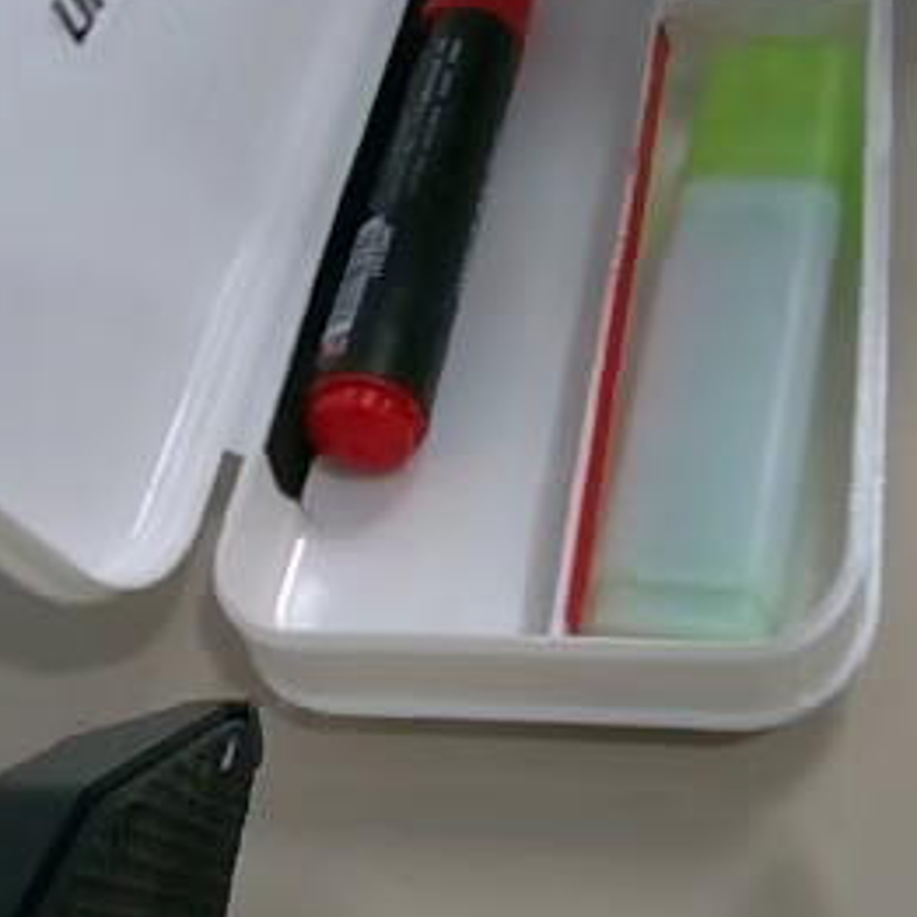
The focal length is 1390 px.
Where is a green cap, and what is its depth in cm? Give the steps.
Pixel: (782, 117)
Opposite edges: (706, 105), (863, 115)
Size in the image = sqrt((863 - 706)**2 + (115 - 105)**2) = 157 px
Physical size ~ 2.6 cm
Depth = focal length * physical size / size in the image = 1390 * 2.6 / 157 = 23.0 cm
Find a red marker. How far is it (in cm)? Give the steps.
Pixel: (383, 351)
Opposite edges: (380, 185), (478, 210)
Size in the image = sqrt((478 - 380)**2 + (210 - 185)**2) = 101 px
Physical size ~ 1.6 cm
Depth = focal length * physical size / size in the image = 1390 * 1.6 / 101 = 22.0 cm
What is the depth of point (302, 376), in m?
0.21
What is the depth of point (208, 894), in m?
0.09
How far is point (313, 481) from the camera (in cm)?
21.1
